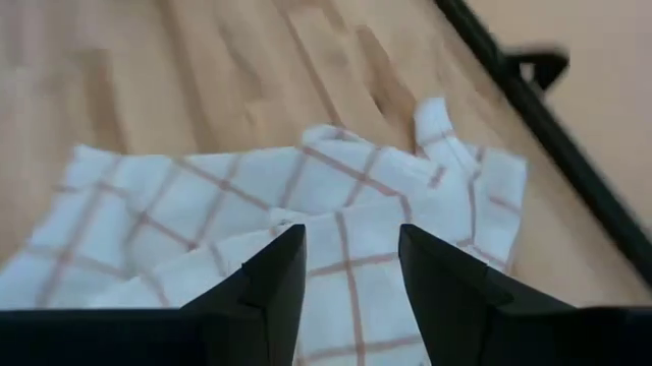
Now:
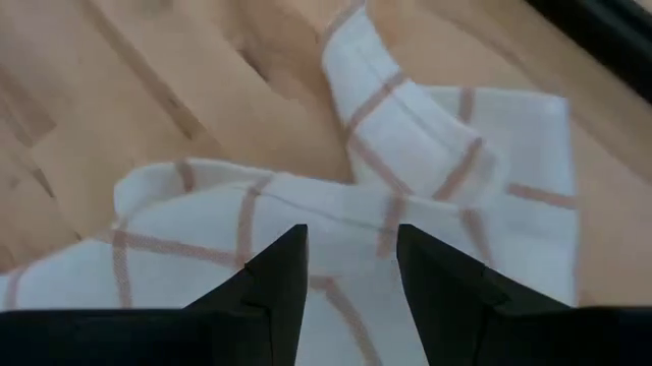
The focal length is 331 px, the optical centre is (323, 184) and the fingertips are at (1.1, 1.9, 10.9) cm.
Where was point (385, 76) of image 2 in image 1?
[444, 130]
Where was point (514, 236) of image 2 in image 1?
[487, 220]
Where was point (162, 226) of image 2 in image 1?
[330, 151]
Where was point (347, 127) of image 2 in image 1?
[420, 146]
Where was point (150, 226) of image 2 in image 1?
[324, 149]
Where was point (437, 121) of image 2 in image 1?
[463, 157]
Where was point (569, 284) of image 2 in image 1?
[509, 253]
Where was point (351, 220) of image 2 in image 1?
[419, 170]
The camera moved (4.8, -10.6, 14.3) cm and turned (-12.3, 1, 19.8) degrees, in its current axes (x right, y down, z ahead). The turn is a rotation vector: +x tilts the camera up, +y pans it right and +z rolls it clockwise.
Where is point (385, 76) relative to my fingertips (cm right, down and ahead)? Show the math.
In image 1: (444, 130)
Lens distortion: small
With the camera's turn undone = (444, 130) rotated by (12.3, -1, -19.8) degrees = (406, 14)
Shift in y = 14 − 76 = -62 px
Pixels from centre = 14 − 184 = -170 px
Depth = (focal length × move down − pixels from centre × move ahead) / shift = (331 × (-10.6) − (-170) × 14.3) / (-62) = (-3508.6 − (-2431)) / (-62) = -1077.6 / (-62) = 17.4 cm
Right of the camera = (x − centre x) × depth / focal length = (385 − 323) × 17.4 / 331 = 3.3 cm
Down from the camera = (y − centre y) × depth / focal length = (76 − 184) × 17.4 / 331 = -5.7 cm
From the fingertips = (right, down, depth) − fingertips = (3.3, -5.7, 17.4) − (1.1, 1.9, 10.9) = (2.2, -7.6, 6.5) cm
Between the fingers? no
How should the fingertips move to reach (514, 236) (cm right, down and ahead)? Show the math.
In image 1: (487, 220)
Lens distortion: small
With the camera's turn undone = (487, 220) rotated by (12.3, -1, -19.8) degrees = (473, 93)
Shift in y = 93 − 236 = -143 px
Pixels from centre = 93 − 184 = -91 px
Depth = (focal length × move down − pixels from centre × move ahead) / shift = (331 × (-10.6) − (-91) × 14.3) / (-143) = (-3508.6 − (-1301.3)) / (-143) = -2207.3 / (-143) = 15.4 cm
Right of the camera = (x − centre x) × depth / focal length = (514 − 323) × 15.4 / 331 = 8.9 cm
Down from the camera = (y − centre y) × depth / focal length = (236 − 184) × 15.4 / 331 = 2.4 cm
From the fingertips = (right, down, depth) − fingertips = (8.9, 2.4, 15.4) − (1.1, 1.9, 10.9) = (7.8, 0.5, 4.5) cm
Between the fingers? no
